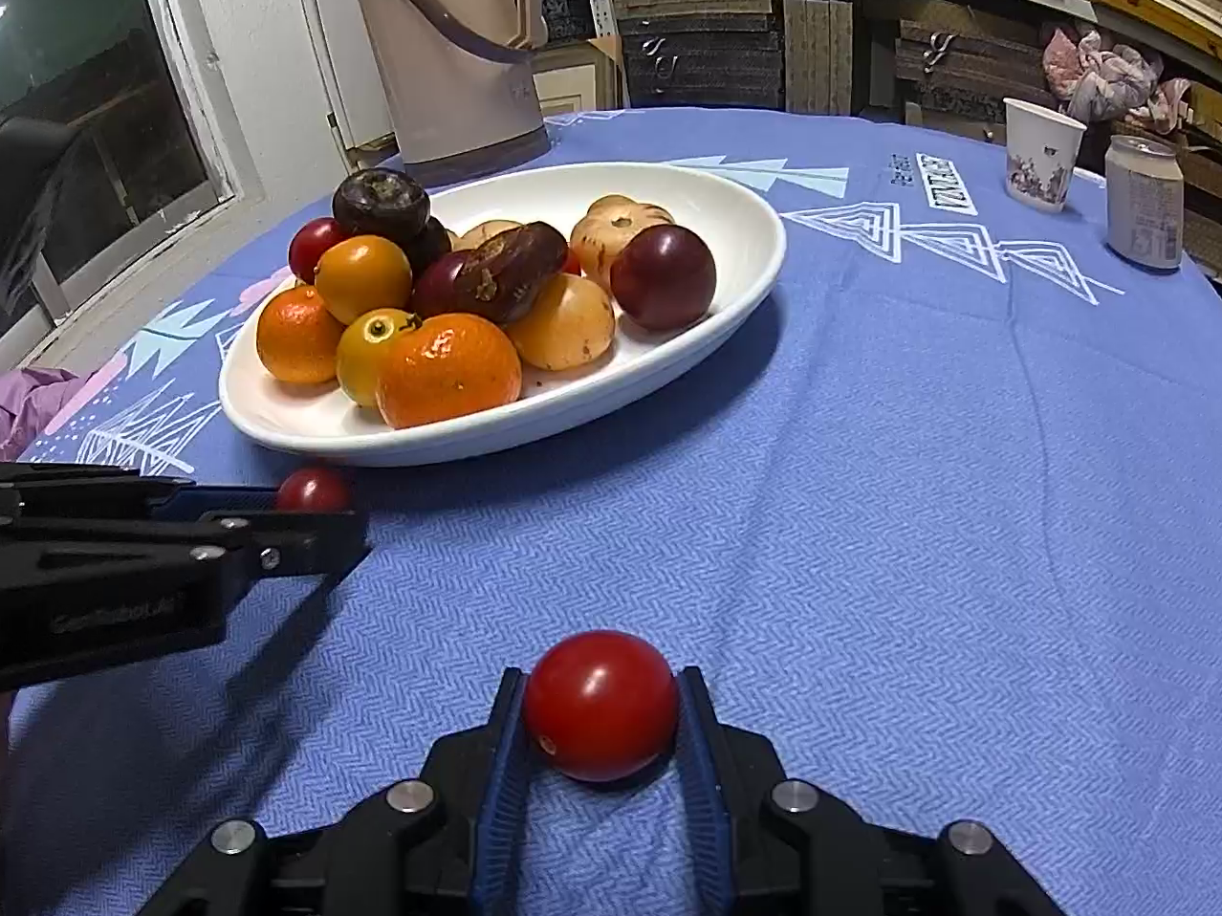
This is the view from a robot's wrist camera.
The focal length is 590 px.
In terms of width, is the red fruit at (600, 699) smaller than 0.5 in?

No.

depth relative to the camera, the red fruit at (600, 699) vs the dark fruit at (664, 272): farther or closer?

closer

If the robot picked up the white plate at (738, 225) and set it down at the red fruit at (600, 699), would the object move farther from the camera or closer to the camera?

closer

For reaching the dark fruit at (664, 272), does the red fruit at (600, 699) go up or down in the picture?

up

